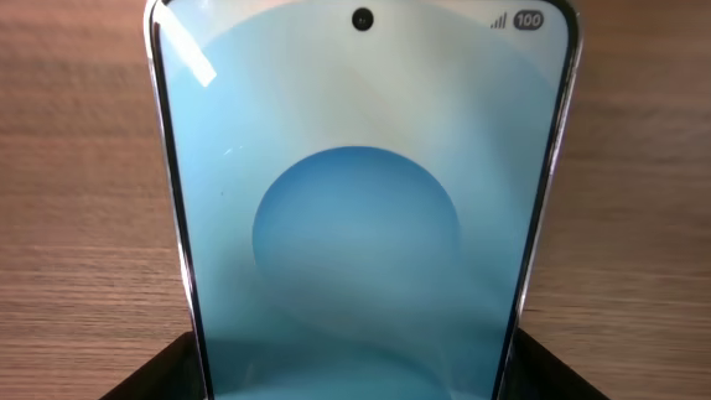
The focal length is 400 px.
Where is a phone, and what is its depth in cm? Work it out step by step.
Position in the image: (364, 103)
Endpoints: (175, 210), (540, 210)
Apparent span = 540 − 175 = 365 px
True span ≈ 6.9 cm
Depth = focal length × true span / apparent span = 400 × 6.9 / 365 = 7.6 cm
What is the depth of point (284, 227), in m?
0.077
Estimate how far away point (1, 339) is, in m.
0.127
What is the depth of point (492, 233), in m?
0.078
